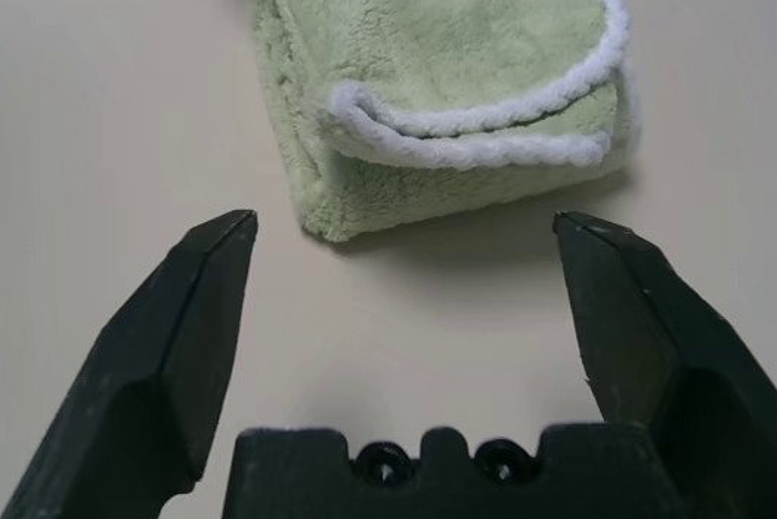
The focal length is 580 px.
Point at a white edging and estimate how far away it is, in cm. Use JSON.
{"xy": [406, 138], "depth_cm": 17.2}
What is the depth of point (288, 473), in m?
0.06
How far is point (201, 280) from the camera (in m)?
0.09
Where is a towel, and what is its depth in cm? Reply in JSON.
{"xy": [446, 74], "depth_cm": 19.5}
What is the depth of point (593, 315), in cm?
10.5
